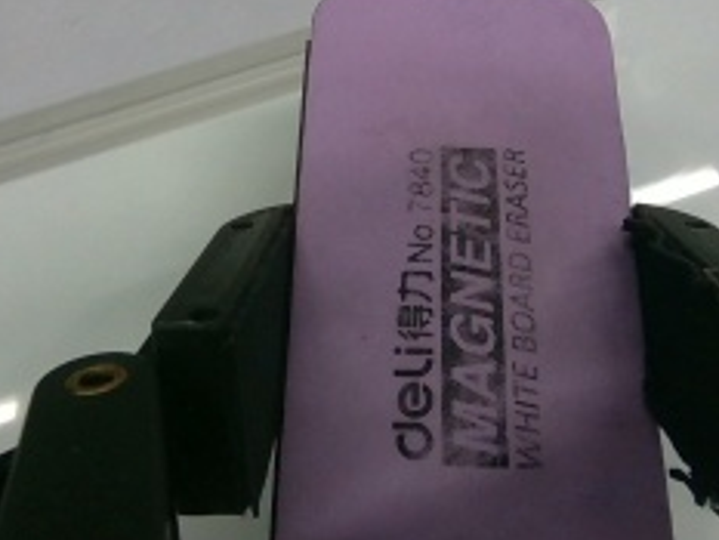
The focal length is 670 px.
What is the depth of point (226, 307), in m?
0.069
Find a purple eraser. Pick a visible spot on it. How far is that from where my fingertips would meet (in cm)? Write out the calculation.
Where the fingertips would meet: pixel (455, 279), depth ≈ 11.4 cm
Purple eraser: pixel (473, 489), depth ≈ 7.6 cm
Forward = object depth - fingertip depth = 7.6 - 11.4 = -3.8 cm
Right of the fingertips ≈ -0.1 cm
Down from the fingertips ≈ 2.1 cm
Total distance = sqrt(forward^2 + right^2 + down^2) = sqrt((-3.8)^2 + (-0.1)^2 + 2.1^2) = 4.3 cm
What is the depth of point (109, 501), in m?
0.051
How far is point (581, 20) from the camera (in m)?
0.102
